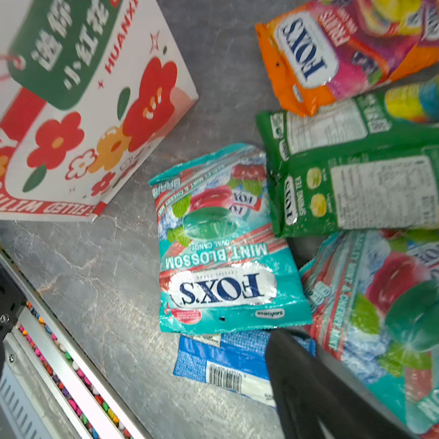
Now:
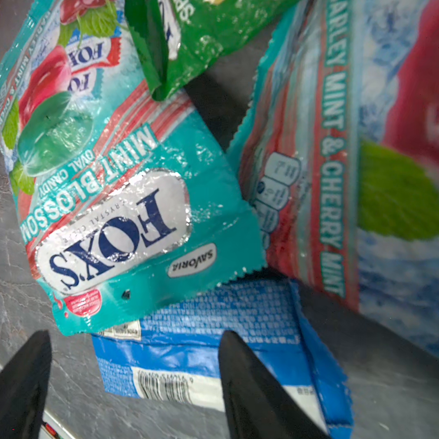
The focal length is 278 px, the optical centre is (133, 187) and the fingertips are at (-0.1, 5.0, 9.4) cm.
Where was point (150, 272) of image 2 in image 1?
[240, 312]
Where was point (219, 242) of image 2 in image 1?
[286, 309]
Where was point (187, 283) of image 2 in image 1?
[264, 323]
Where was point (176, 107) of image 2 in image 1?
[280, 242]
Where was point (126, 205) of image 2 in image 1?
[238, 274]
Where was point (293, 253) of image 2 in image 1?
[319, 325]
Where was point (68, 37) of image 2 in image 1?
[235, 185]
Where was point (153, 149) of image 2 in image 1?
[264, 255]
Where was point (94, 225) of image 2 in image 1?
[217, 276]
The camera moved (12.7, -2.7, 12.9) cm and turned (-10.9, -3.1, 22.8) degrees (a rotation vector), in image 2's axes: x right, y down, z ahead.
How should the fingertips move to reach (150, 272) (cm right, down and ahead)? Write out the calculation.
Match in image 1: (240, 312)
Lens distortion: small
Without the rotation = (240, 312) rotated by (10.9, 3.1, -22.8) degrees = (281, 205)
Parallax in x = 281 - 150 = 131 px
Pixels from centre = 281 - 133 = 148 px
Depth = (focal length × move right - pixels from centre × move ahead) / parallax = (278 × 12.7 - 148 × 12.9) / 131 = (3530.6 - 1909.2) / 131 = 1621.4 / 131 = 12.4 cm
Right of the camera ≈ 0.8 cm
Down from the camera ≈ 3.6 cm
From the fingertips = (right, down, depth) - fingertips = (0.8, 3.6, 12.4) - (-0.1, 5.0, 9.4) = (0.9, -1.4, 3.0) cm
Would closing now pinch that exact spot? no
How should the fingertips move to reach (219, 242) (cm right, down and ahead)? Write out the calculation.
Match in image 1: (286, 309)
Lens distortion: small
Without the rotation = (286, 309) rotated by (10.9, 3.1, -22.8) degrees = (324, 185)
Parallax in x = 324 - 219 = 105 px
Pixels from centre = 324 - 133 = 191 px
Depth = (focal length × move right - pixels from centre × move ahead) / parallax = (278 × 12.7 - 191 × 12.9) / 105 = (3530.6 - 2463.9) / 105 = 1066.7 / 105 = 10.2 cm
Right of the camera = (x - centre x) × depth / focal length = (219 - 133) × 10.2 / 278 = 3.2 cm
Down from the camera = (y - centre y) × depth / focal length = (242 - 187) × 10.2 / 278 = 2.0 cm
From the fingertips = (right, down, depth) - fingertips = (3.2, 2.0, 10.2) - (-0.1, 5.0, 9.4) = (3.3, -3.0, 0.8) cm
Would closing now pinch that exact spot? no
